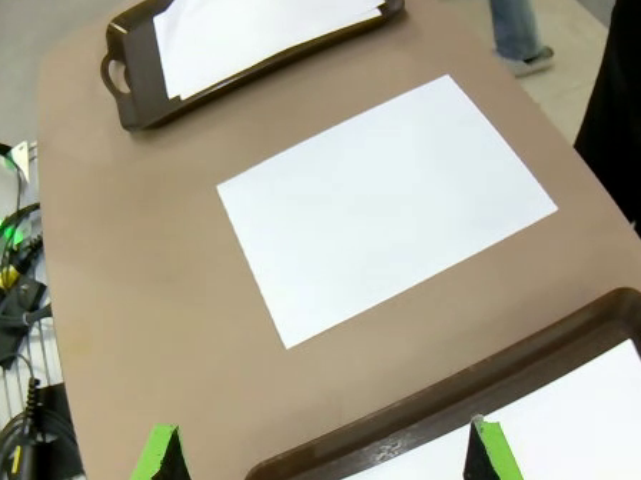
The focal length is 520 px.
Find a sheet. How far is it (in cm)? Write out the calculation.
Position in the image: (344, 220)
Edges: (251, 268), (504, 141)
Apparent size = sqrt((504 - 251)**2 + (268 - 141)**2) = 283 px
Actual size ~ 29.5 cm
Depth = focal length * actual size / apparent size = 520 * 29.5 / 283 = 54.2 cm
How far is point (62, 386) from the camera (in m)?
0.661
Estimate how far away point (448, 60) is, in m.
0.565
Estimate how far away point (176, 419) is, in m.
0.465
